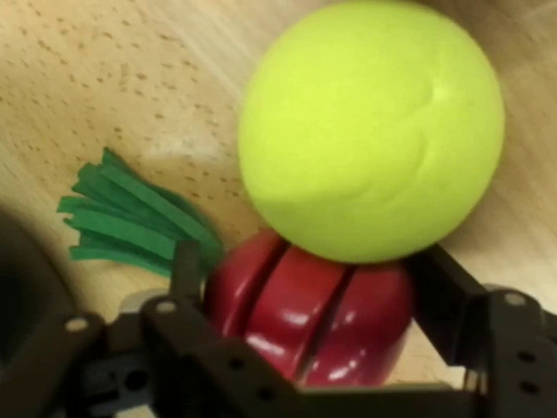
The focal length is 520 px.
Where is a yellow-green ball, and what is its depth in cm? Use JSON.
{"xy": [370, 131], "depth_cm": 11.0}
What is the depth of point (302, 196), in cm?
12.3
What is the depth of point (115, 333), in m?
0.115
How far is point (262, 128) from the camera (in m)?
0.124
